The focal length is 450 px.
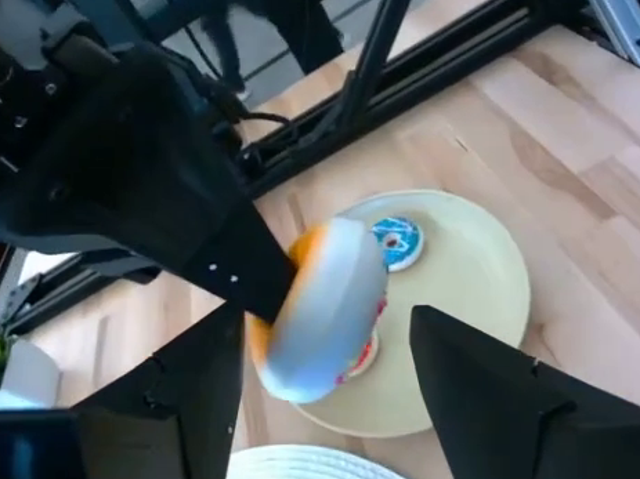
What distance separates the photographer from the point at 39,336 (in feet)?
1.80

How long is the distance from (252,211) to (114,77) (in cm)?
4.9

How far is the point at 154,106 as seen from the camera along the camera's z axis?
11.4 centimetres

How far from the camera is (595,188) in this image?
0.34 meters

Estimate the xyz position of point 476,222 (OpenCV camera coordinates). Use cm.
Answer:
(11.8, -1.3, 34.8)

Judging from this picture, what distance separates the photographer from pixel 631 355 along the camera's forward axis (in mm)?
267

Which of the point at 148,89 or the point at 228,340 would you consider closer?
the point at 228,340

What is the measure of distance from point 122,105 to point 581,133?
370 millimetres

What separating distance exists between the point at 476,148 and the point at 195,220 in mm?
346

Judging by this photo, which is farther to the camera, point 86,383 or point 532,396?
point 86,383

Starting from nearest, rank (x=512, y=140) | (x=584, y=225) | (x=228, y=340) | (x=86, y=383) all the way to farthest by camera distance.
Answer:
(x=228, y=340), (x=584, y=225), (x=512, y=140), (x=86, y=383)

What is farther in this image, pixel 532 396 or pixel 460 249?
pixel 460 249

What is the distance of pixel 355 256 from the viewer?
117 mm

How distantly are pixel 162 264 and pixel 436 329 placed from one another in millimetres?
71

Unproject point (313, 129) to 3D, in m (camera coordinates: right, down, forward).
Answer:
(-0.009, -0.130, 0.528)

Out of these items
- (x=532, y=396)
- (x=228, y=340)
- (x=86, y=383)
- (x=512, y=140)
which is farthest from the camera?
(x=86, y=383)

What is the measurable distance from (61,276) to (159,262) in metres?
0.54

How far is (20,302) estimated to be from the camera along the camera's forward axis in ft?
1.80

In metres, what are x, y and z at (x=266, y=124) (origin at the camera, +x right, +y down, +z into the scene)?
(-0.073, -0.153, 0.594)

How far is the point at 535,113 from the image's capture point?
402 millimetres

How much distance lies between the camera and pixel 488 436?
0.07m

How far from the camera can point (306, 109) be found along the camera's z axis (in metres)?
0.58

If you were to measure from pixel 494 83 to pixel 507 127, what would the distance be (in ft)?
0.22
